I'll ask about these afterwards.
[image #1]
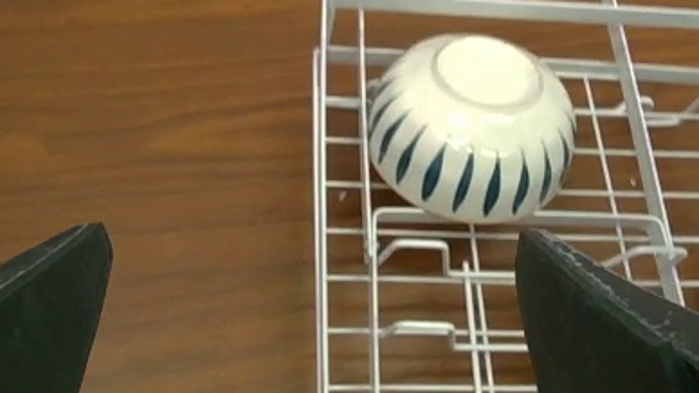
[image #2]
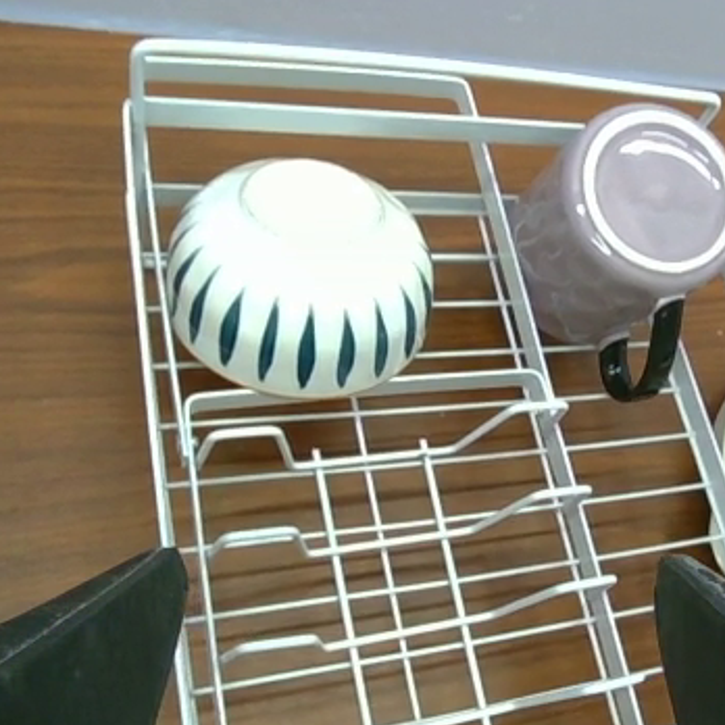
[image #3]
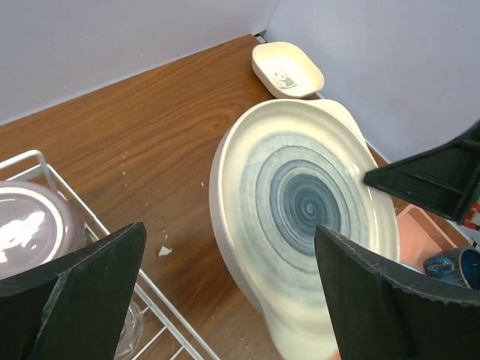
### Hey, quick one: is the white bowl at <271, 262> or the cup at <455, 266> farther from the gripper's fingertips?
the cup

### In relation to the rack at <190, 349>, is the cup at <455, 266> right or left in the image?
right

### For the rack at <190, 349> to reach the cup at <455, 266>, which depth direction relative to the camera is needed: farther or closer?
farther

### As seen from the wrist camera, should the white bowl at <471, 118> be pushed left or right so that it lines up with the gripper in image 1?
left

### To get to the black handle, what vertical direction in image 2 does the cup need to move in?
down

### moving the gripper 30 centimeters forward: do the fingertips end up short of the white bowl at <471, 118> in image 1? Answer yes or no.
no

